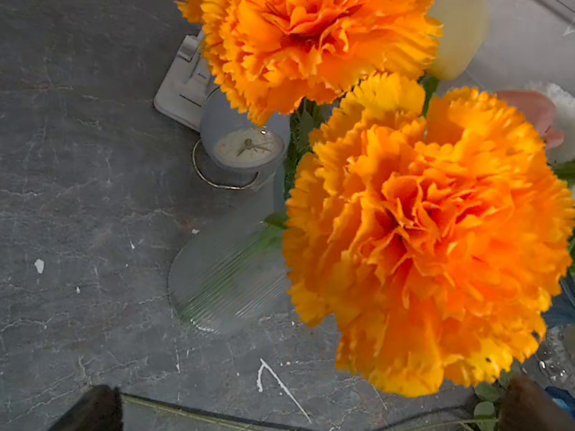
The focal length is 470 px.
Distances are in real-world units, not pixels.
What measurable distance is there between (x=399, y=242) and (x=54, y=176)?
0.384 meters

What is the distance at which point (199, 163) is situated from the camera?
488mm

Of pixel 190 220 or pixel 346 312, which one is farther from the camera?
pixel 190 220

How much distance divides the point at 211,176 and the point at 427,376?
1.331ft

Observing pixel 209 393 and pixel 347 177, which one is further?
pixel 209 393

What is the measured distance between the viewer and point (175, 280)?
420 mm

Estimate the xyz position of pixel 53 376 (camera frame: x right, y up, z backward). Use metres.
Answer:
(-0.170, -0.107, -0.370)

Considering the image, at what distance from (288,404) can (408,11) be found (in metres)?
0.386

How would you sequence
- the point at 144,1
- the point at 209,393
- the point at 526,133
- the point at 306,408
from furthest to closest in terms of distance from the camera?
the point at 144,1
the point at 306,408
the point at 209,393
the point at 526,133

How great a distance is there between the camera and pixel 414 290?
0.354 ft

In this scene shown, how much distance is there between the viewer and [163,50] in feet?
1.683

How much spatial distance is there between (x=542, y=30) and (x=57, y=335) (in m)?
0.662

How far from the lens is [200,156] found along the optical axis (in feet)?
1.604

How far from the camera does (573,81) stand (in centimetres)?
68.6

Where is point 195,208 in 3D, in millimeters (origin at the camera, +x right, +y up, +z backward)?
(-89, 10, -468)

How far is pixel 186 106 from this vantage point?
1.593 feet

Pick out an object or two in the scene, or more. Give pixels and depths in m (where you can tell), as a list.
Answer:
- marigolds (425,244): 0.107 m
- small clock (245,144)

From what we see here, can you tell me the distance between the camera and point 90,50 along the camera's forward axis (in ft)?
1.552
